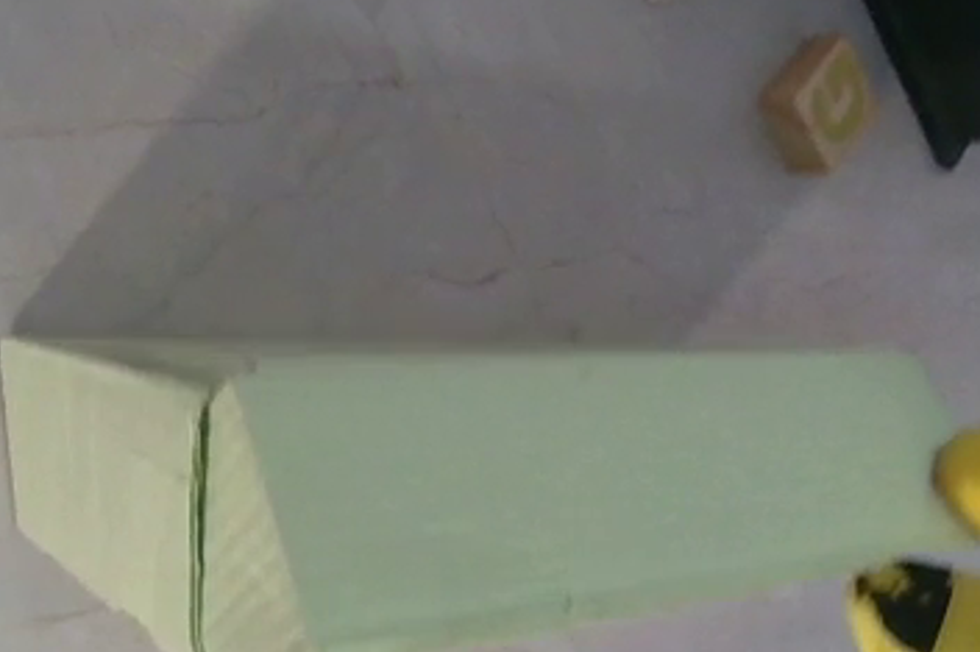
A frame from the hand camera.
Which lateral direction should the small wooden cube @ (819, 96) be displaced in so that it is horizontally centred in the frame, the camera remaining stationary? Left.
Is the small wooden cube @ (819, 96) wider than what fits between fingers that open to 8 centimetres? No.
